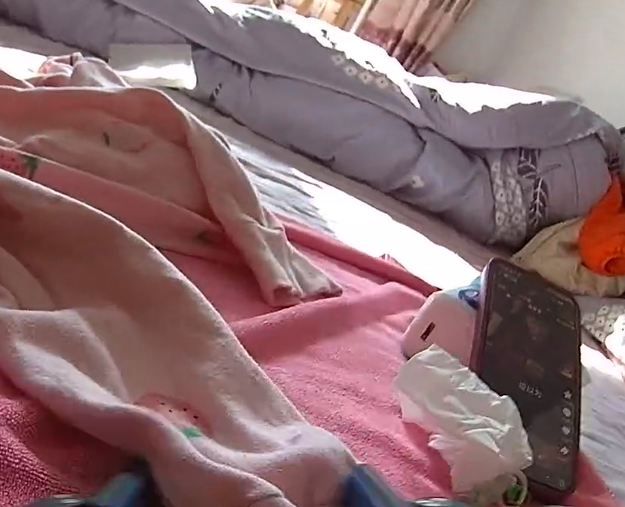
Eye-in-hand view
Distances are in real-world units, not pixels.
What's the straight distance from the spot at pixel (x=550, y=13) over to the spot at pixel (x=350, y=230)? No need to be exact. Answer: ~2.0 metres.
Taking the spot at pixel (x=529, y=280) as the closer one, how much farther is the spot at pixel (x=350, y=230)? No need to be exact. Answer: ~0.3 metres.
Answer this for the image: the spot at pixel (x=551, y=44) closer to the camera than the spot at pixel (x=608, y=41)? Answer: No.
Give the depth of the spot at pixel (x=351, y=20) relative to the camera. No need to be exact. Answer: ~2.3 metres.
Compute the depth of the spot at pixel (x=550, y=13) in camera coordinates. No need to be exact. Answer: ~2.1 metres.
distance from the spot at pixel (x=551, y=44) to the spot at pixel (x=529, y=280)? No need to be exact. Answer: ~2.0 metres.
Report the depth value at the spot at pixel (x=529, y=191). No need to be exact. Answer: ~1.0 metres.
